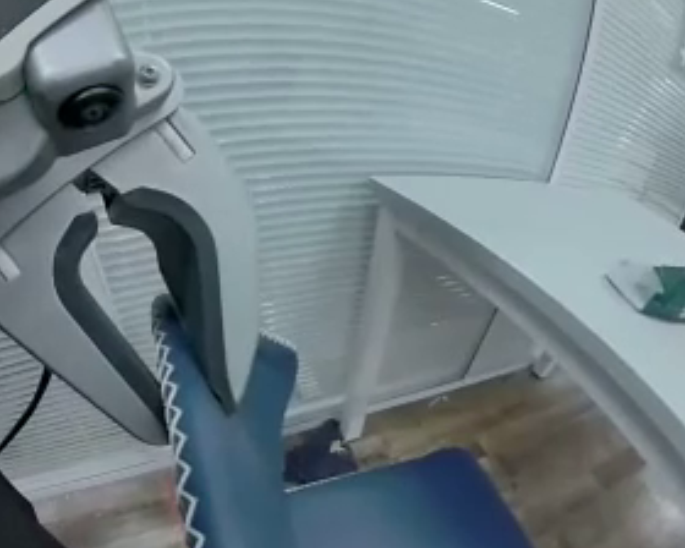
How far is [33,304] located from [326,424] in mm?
1117

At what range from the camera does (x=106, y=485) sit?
0.804 m

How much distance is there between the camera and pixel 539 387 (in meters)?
1.470

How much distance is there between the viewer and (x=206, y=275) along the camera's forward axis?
0.130 metres

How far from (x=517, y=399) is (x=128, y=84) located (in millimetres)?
1580

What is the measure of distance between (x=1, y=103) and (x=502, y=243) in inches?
22.18

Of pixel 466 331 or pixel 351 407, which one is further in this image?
pixel 466 331

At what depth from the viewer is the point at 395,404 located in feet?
4.076

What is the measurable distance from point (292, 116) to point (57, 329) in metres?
0.625

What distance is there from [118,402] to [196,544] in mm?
58

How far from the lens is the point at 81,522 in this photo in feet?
2.261

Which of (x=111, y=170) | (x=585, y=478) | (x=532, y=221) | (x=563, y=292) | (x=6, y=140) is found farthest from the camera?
(x=585, y=478)

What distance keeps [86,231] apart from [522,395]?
1.606m

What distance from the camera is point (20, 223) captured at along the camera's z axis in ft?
0.300

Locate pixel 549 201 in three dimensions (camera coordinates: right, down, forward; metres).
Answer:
(0.441, -0.173, 0.817)

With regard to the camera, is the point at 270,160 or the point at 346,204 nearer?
the point at 270,160

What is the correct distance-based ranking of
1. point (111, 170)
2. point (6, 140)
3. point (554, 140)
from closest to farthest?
1. point (6, 140)
2. point (111, 170)
3. point (554, 140)

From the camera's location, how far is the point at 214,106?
1.928 feet

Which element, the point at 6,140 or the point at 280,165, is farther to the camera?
the point at 280,165

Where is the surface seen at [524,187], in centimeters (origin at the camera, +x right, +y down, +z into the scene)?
(41.5, -21.3, 88.3)

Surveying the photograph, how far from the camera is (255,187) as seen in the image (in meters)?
0.682

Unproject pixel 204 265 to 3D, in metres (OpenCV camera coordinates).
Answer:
(-0.049, -0.005, 0.130)

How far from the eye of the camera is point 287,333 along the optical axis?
88.0cm
